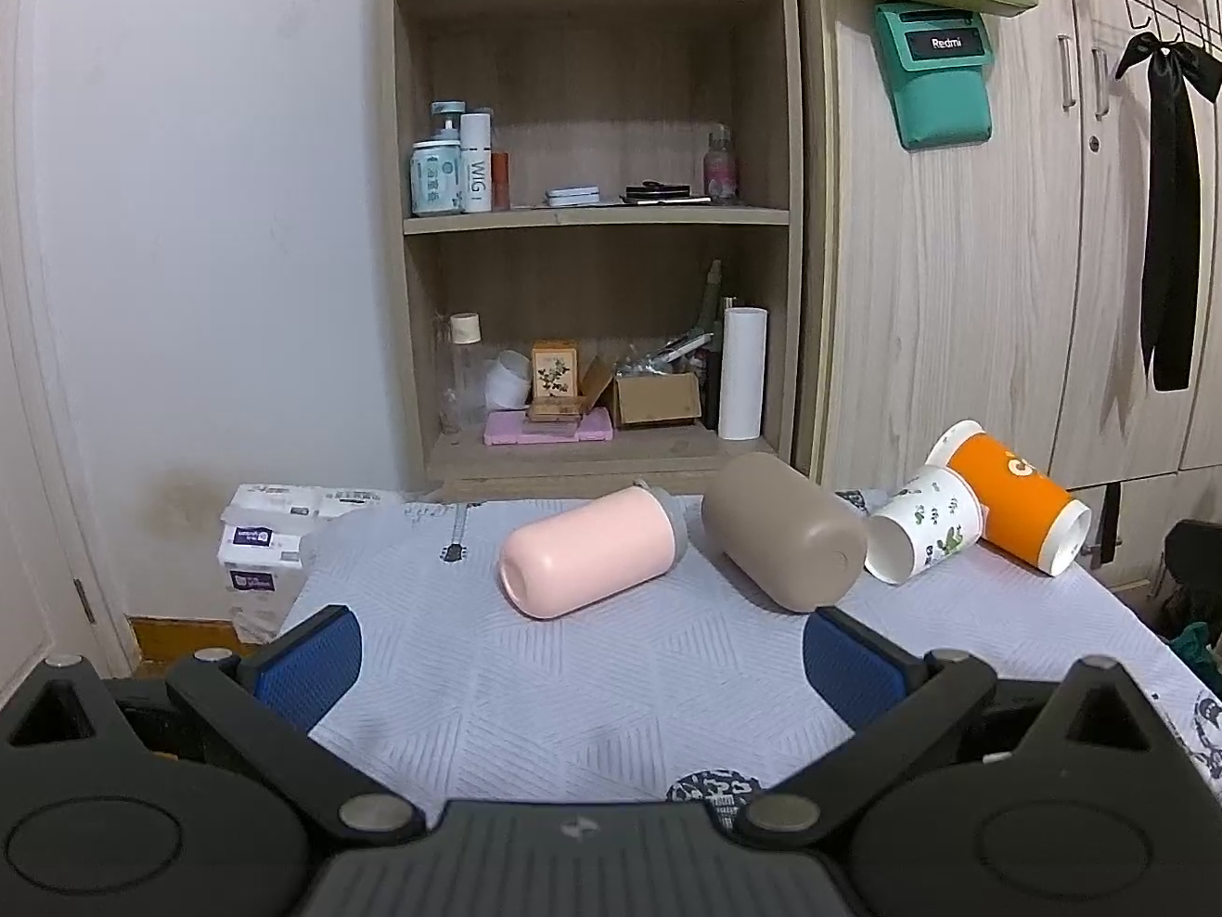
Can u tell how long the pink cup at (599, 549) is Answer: around 12.3 cm
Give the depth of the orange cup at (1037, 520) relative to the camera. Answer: Its depth is about 42.9 cm.
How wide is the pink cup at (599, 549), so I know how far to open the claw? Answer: 5.9 cm, roughly.
